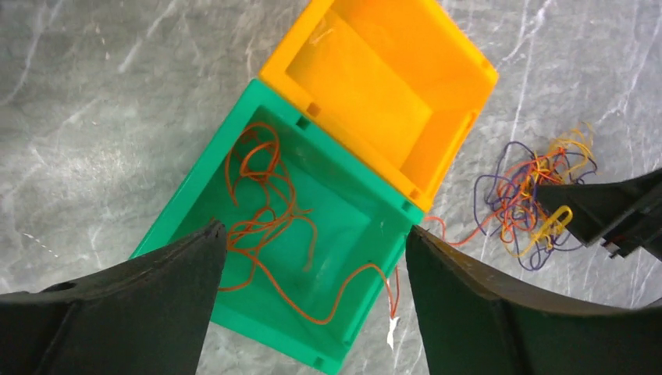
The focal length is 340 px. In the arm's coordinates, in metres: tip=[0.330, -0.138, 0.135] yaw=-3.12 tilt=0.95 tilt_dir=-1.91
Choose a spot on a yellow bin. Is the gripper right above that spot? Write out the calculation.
Yellow bin: at (375, 66)
Going straight down, the gripper lands at: (253, 208)
Gap right in the image ~ 0.104 m
Gap up in the image ~ 0.122 m
Image right, in the arm's axes = (cos(yaw), sin(yaw)) = (cos(-3.12), sin(-3.12)) = (-1.000, -0.022)
Image up, in the arm's axes = (-sin(yaw), cos(yaw)) = (0.022, -1.000)
Move = gap right * image right + gap up * image up = 0.104 * (-1.000, -0.022) + 0.122 * (0.022, -1.000) = (-0.101, -0.124) m
New position = tip + move = (0.330, -0.138) + (-0.101, -0.124) = (0.229, -0.262) m
Length of the move = sqrt((-0.101)**2 + (-0.124)**2) = 0.160 m
Lined up (within 0.02 m)? 0.160 >= 0.02, so no
